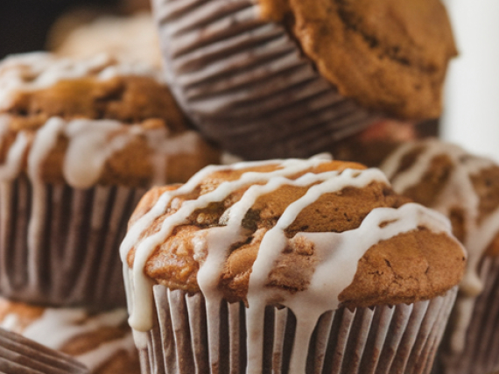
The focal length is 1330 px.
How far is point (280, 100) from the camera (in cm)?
32.9
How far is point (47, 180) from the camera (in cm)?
33.9
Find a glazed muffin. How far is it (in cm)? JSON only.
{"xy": [288, 300], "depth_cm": 28.1}
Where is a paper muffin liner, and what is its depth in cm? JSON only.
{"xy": [335, 367], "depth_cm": 29.4}
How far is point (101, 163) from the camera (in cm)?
33.5
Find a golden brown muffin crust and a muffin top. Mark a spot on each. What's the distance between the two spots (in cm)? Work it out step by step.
Golden brown muffin crust: pixel (297, 264), depth ≈ 28.0 cm
Muffin top: pixel (288, 240), depth ≈ 28.1 cm
Difference across the image ≈ 0.6 cm
Depth difference = 28.1 - 28.0 = 0.1 cm
Straight-line distance = sqrt(difference across the image^2 + depth difference^2) = sqrt(0.6^2 + 0.1^2) = 0.6 cm
